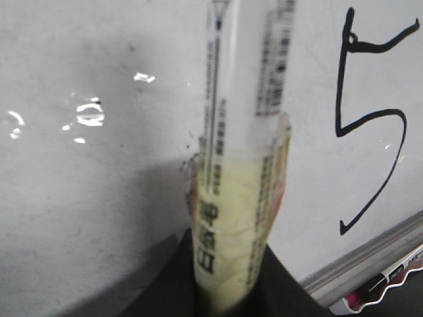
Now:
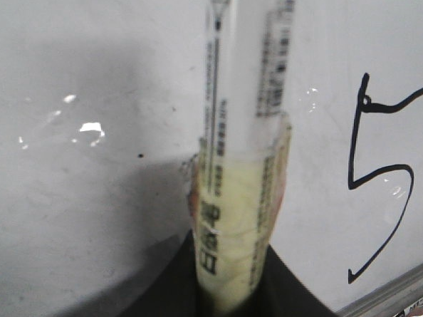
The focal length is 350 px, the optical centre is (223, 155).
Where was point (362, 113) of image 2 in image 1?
[348, 53]
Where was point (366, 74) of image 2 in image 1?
[351, 9]
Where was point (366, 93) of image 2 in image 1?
[351, 31]
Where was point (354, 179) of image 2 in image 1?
[342, 126]
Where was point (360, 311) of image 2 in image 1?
[354, 262]
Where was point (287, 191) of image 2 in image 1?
hidden
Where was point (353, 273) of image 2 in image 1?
[345, 224]
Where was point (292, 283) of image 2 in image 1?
on the gripper
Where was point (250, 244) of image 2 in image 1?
moved
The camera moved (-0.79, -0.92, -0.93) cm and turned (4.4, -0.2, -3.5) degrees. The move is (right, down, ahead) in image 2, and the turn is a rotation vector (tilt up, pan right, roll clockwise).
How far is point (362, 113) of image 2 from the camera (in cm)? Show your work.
Match in image 1: (348, 53)
Lens distortion: small
With the camera's turn undone = (348, 53) rotated by (-4.4, 0.2, 3.5) degrees = (352, 89)
Shift in y = 89 - 113 = -24 px
Pixels from centre = 89 - 155 = -66 px
Depth = (focal length * move down - pixels from centre * move ahead) / shift = (350 * (-0.92) - (-66) * (-0.93)) / (-24) = (-322 - 61.38) / (-24) = -383.38 / (-24) = 16.0 cm
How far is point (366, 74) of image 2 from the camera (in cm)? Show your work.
Match in image 1: (351, 9)
Lens distortion: small
With the camera's turn undone = (351, 9) rotated by (-4.4, 0.2, 3.5) degrees = (356, 47)
Shift in y = 47 - 74 = -27 px
Pixels from centre = 47 - 155 = -108 px
Depth = (focal length * move down - pixels from centre * move ahead) / shift = (350 * (-0.92) - (-108) * (-0.93)) / (-27) = (-322 - 100.44) / (-27) = -422.44 / (-27) = 15.6 cm
